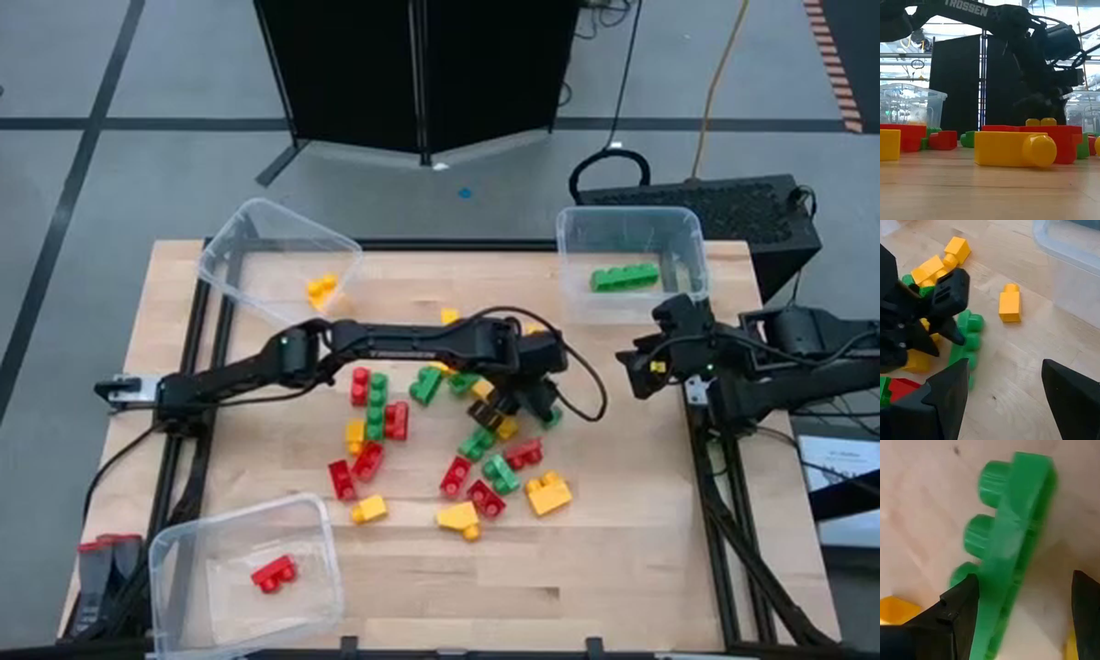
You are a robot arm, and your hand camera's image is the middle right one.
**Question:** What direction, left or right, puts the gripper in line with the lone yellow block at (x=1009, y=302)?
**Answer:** right

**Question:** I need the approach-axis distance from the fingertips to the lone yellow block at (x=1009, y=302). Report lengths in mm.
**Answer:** 203

